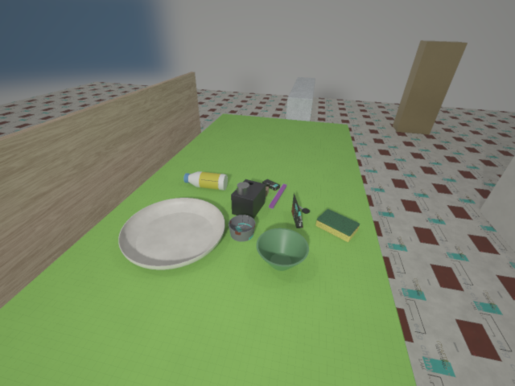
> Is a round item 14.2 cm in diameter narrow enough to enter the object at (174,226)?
yes
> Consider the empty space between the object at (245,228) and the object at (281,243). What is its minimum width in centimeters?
4.5
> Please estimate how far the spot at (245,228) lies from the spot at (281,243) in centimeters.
10.9
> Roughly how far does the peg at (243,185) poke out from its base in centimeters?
2.1
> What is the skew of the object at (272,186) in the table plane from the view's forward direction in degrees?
50
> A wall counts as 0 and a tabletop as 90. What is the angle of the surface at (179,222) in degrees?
90
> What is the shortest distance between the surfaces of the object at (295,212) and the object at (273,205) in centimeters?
5.0
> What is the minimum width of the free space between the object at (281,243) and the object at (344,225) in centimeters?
10.7
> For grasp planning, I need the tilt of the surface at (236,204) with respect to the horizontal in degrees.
90
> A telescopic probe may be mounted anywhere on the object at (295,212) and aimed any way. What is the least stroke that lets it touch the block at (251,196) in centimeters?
8.1
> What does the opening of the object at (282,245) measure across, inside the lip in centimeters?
10.0
